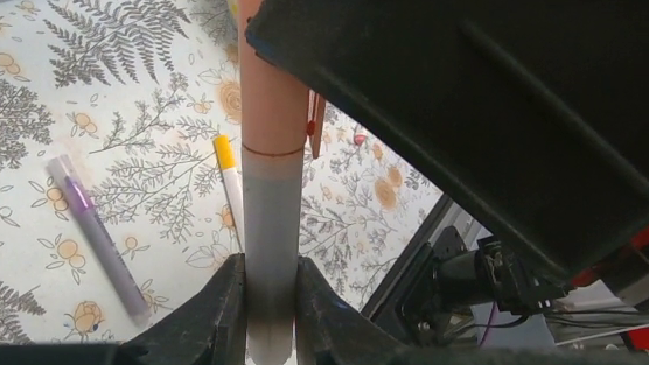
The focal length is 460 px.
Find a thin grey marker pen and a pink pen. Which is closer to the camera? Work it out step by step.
Thin grey marker pen: at (62, 169), depth ≈ 29.3 cm
Pink pen: at (274, 99), depth ≈ 9.1 cm
Compare the depths: 9.1 < 29.3
Answer: pink pen
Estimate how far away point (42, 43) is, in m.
0.319
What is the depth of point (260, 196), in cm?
10.6
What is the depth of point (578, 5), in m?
0.072
